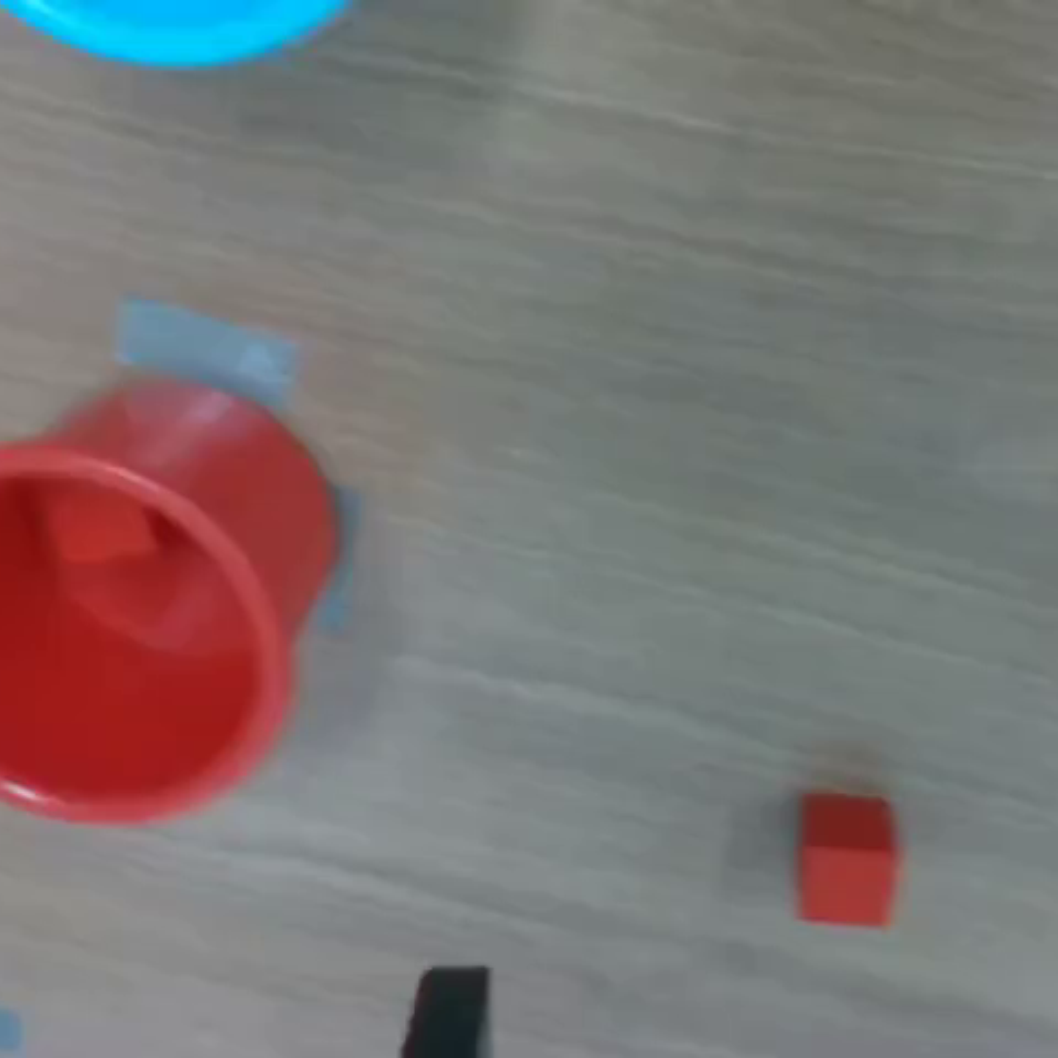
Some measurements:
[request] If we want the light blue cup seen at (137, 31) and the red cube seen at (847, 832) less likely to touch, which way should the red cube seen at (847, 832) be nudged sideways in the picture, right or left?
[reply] right
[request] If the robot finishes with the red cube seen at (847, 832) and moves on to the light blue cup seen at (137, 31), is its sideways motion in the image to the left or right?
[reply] left
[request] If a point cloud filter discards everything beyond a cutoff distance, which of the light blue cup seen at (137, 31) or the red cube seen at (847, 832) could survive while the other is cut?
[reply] the light blue cup
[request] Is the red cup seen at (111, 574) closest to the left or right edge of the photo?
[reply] left
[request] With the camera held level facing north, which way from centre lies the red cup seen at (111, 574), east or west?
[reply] west
